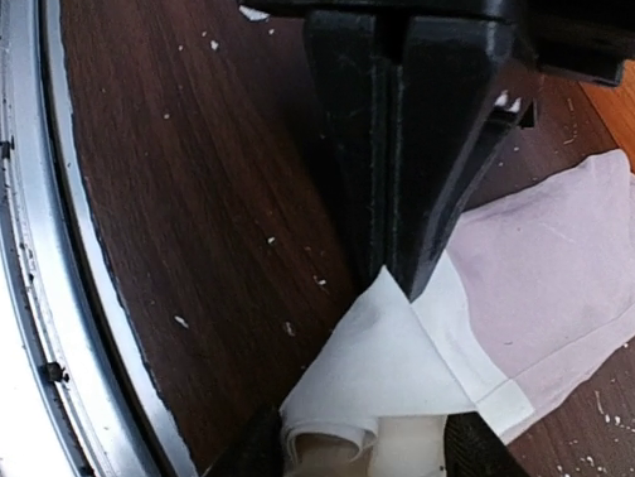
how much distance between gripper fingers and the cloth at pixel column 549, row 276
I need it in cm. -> 11.9 cm
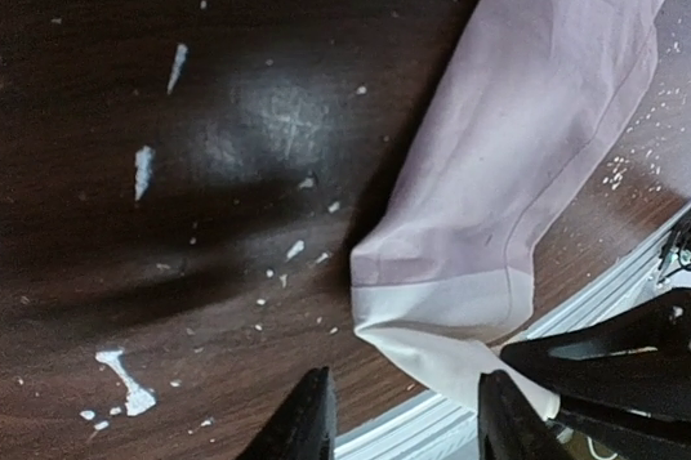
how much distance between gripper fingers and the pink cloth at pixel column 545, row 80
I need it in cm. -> 9.7 cm
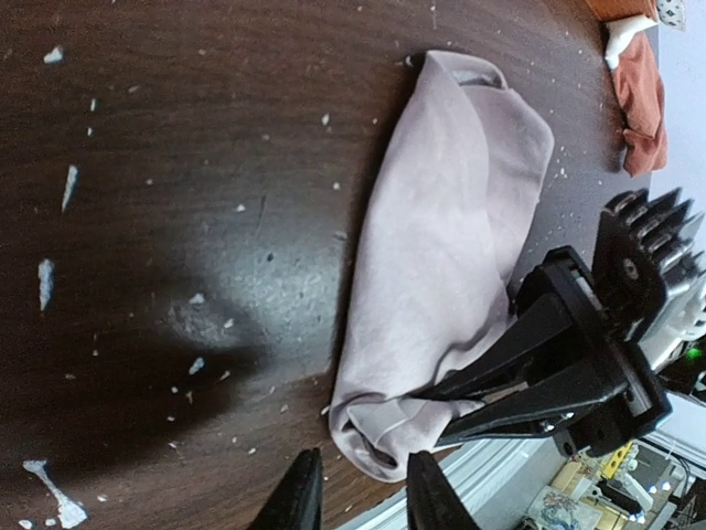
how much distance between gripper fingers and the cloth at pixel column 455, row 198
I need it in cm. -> 9.4 cm
